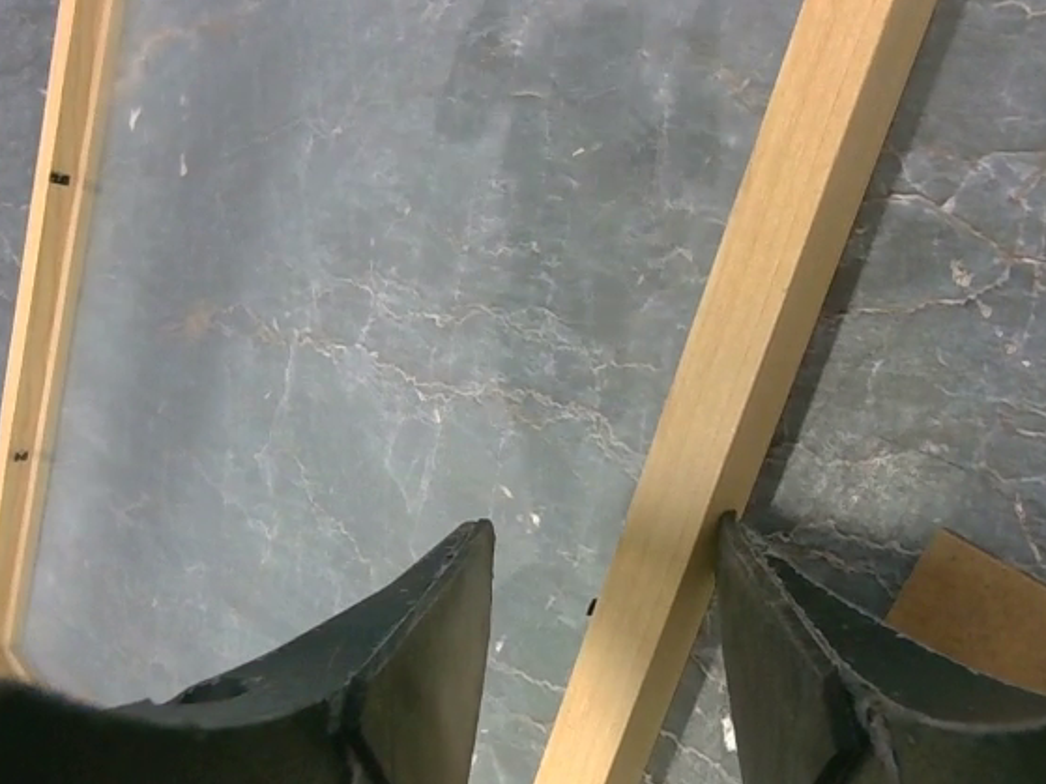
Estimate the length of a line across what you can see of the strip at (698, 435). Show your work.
Real size ≈ 1.9 cm
Edge pixels: (660, 421), (762, 459)
Size in pixels = sqrt((762 - 660)^2 + (459 - 421)^2) = 109 px
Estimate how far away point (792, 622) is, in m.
0.094
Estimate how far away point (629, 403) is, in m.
0.168
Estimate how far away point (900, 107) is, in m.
0.134
